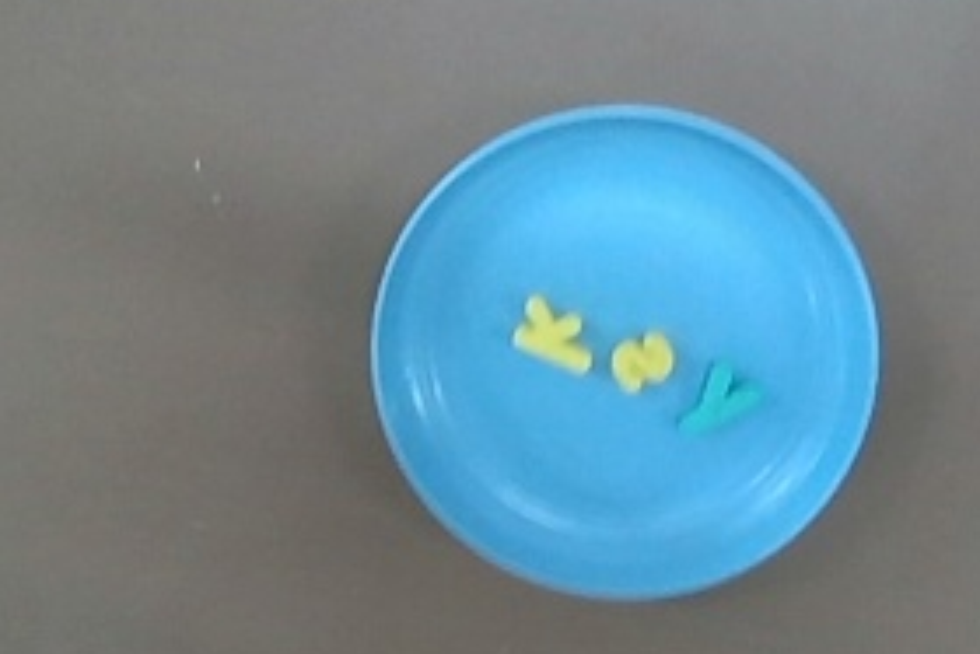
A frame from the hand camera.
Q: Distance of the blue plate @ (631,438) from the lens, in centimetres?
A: ~56 cm
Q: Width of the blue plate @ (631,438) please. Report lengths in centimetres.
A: ~20 cm
